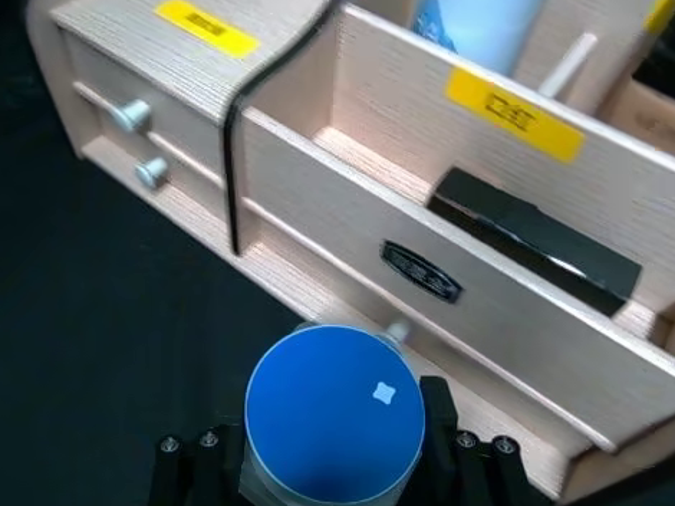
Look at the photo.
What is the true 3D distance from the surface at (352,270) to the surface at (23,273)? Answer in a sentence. The actual distance between the surface at (352,270) and the surface at (23,273) is close to 15.0 cm.
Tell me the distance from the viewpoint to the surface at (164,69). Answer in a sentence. From the lens, the surface at (164,69) is about 21.2 cm away.
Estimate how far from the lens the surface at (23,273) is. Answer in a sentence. Seen from the camera, the surface at (23,273) lies at a depth of 24.6 cm.
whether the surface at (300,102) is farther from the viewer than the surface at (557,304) yes
